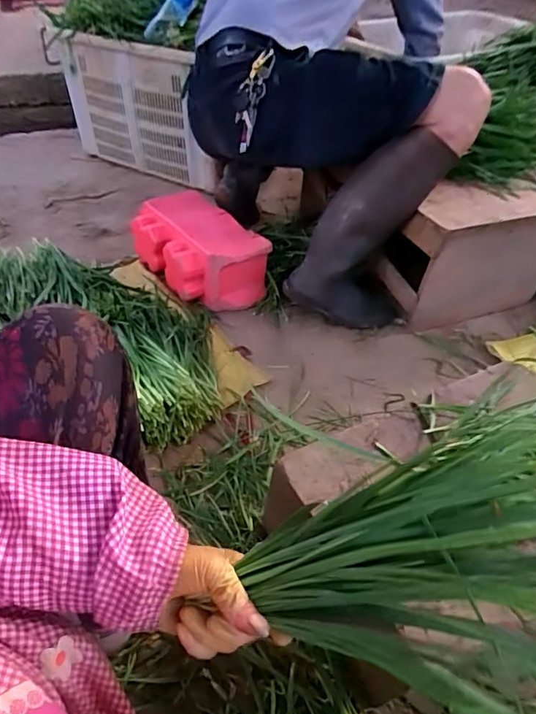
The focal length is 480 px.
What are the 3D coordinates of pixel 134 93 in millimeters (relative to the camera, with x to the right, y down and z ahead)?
(-380, -713, 1439)

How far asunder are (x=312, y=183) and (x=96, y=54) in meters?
0.689

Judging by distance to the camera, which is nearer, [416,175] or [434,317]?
[416,175]

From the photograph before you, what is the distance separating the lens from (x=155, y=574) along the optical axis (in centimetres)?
31.0

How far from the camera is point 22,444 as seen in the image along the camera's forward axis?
0.349 metres

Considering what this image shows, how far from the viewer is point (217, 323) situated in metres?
1.120

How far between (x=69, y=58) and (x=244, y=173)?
658 mm

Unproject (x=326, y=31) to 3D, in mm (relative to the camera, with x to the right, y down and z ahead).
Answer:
(108, -633, 1097)

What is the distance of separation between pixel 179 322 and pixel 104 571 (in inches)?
31.65

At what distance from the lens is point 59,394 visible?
1.216 feet

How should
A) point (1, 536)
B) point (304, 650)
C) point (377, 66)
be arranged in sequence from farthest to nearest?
point (377, 66)
point (304, 650)
point (1, 536)

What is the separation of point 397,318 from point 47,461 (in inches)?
37.69

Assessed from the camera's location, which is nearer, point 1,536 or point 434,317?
point 1,536

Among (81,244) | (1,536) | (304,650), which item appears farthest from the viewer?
(81,244)

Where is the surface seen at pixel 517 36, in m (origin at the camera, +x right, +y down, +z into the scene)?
(0.641, -0.815, 1.485)

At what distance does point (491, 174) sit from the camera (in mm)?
1128

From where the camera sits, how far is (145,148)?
1.538 metres

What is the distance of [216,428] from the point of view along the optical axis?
88.4cm

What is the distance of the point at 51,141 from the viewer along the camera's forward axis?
177.0cm

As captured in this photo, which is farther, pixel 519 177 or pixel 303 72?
pixel 519 177

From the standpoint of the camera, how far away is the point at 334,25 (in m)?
1.113

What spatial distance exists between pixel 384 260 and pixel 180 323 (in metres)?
0.470

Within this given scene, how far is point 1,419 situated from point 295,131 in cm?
88.9
